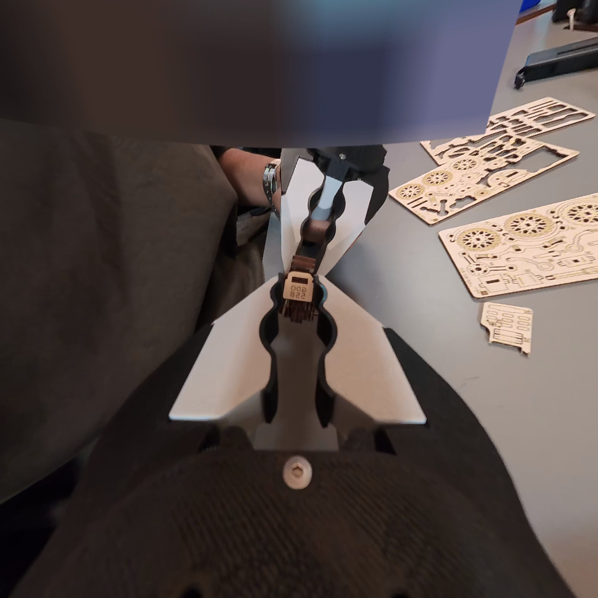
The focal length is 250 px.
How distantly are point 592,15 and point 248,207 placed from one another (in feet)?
2.312

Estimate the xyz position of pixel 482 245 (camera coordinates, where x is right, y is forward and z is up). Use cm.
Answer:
(16.9, 23.1, 4.9)

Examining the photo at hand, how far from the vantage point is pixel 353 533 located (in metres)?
0.042

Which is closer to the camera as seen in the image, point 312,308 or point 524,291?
point 312,308

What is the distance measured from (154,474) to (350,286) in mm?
226

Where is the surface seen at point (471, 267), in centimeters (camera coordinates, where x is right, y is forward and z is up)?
(15.1, 22.0, 2.8)

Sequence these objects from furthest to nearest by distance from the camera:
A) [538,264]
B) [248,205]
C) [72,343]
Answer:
[248,205] → [538,264] → [72,343]

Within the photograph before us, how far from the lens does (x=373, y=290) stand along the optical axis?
242 mm

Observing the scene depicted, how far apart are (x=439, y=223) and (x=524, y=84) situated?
338mm

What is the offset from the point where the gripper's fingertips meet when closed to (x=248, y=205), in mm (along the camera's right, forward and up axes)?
(-73, 206, 119)

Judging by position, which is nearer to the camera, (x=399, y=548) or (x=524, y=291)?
(x=399, y=548)

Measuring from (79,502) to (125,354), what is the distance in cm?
13.5

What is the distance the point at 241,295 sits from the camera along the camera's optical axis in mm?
289

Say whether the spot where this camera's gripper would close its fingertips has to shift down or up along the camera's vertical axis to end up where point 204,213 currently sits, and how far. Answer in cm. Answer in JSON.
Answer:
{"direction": "up", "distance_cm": 6.4}

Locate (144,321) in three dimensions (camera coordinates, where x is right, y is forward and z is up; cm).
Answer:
(-10.9, 17.8, -1.6)

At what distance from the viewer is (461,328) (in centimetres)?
19.2

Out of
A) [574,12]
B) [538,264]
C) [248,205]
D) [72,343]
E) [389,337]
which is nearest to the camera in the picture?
[389,337]

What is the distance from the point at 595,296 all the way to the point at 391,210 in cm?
19.7

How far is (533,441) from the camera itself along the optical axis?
0.456 ft

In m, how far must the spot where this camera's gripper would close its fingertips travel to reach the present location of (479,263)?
0.172

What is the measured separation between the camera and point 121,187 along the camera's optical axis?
6.80 inches

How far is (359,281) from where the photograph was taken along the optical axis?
25.6 cm

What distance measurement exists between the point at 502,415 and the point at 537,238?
16.1cm

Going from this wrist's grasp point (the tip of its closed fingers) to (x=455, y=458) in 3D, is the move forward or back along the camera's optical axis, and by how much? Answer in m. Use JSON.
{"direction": "back", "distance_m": 0.097}

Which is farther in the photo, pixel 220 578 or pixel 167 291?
pixel 167 291

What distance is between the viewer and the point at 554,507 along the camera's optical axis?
4.81 inches

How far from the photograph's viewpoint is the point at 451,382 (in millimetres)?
171
